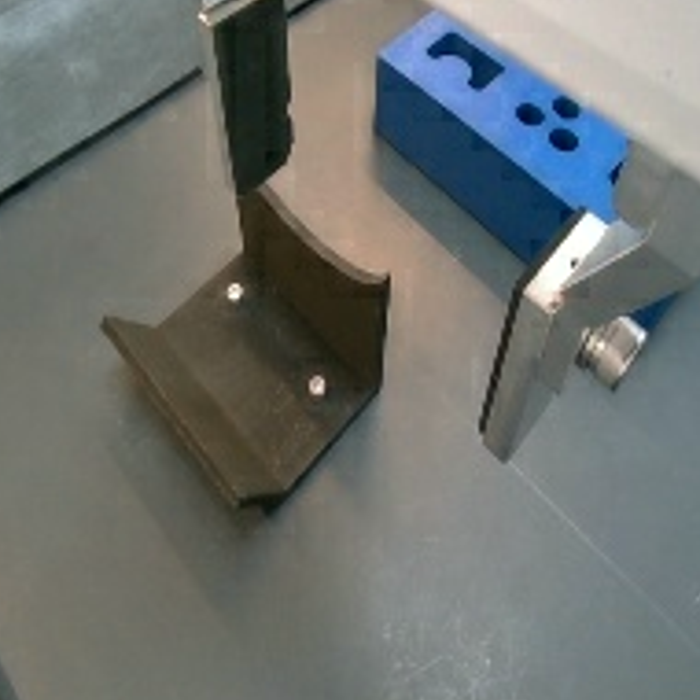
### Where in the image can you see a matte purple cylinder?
I can't find the matte purple cylinder in this picture.

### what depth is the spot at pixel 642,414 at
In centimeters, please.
34 cm

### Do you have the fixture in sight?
Yes

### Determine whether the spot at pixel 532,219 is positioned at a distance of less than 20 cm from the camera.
No

